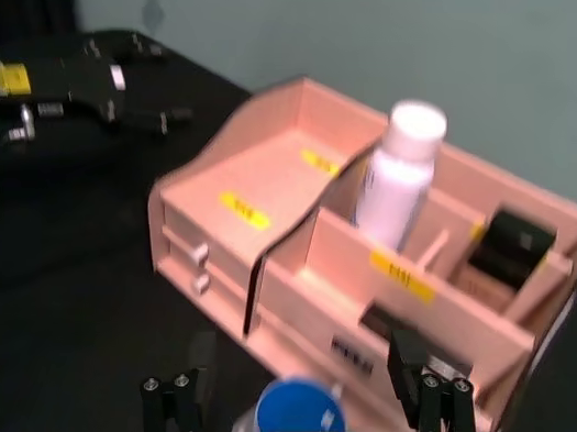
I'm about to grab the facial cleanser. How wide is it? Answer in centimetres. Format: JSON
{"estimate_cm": 4}
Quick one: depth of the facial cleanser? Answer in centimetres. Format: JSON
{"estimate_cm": 27}
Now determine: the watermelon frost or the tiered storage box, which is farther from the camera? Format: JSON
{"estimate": "tiered storage box"}
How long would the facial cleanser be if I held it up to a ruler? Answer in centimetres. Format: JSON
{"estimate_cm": 10}
